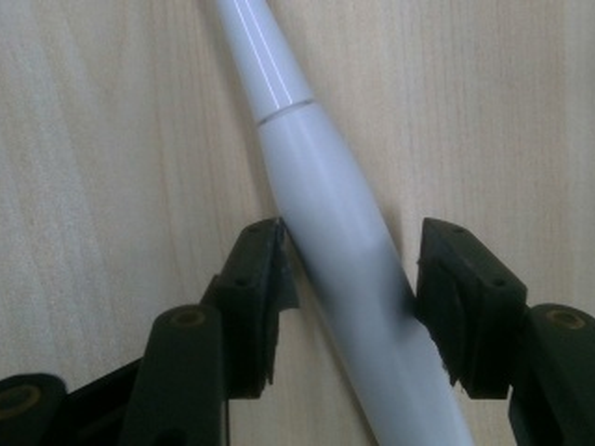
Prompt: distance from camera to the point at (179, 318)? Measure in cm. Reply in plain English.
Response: Somewhere near 6.8 cm.

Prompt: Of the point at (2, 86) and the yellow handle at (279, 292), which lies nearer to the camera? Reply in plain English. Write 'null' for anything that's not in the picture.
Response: null

